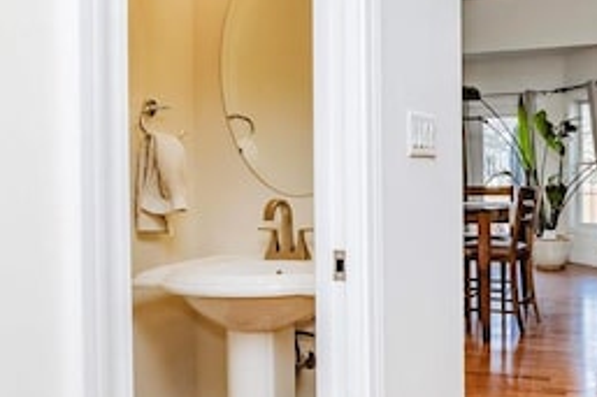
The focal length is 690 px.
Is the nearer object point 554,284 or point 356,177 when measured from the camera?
point 356,177

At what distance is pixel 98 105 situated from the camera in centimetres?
83

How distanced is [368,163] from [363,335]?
0.39 metres

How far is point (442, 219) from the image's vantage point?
209 cm

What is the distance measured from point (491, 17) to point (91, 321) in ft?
25.4

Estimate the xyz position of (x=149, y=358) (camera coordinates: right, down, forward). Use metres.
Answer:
(-0.47, 0.53, 2.43)

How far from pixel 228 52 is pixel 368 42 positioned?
3.46 ft

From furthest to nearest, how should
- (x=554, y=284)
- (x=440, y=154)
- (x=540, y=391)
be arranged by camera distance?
(x=554, y=284) > (x=540, y=391) > (x=440, y=154)

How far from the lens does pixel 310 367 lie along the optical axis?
2.44 m

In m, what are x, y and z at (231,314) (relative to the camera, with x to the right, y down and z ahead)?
(-0.17, 0.33, 2.03)

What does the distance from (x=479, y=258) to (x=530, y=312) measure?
121 centimetres

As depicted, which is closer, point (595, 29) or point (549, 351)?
point (549, 351)

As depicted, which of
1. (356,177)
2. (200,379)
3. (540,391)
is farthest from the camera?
(540,391)

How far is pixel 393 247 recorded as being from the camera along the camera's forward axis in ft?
5.64

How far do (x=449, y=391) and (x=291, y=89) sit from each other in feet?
3.76

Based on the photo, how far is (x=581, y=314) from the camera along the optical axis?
5.22m

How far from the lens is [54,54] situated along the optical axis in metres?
0.81

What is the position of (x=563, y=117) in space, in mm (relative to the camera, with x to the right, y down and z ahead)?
(3202, -981, 7909)

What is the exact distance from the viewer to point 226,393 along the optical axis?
2533 millimetres

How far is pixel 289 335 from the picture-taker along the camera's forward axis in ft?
7.42

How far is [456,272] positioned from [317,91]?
3.10 feet

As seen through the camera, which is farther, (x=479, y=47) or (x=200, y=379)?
(x=479, y=47)

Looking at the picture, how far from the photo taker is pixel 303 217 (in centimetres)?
246
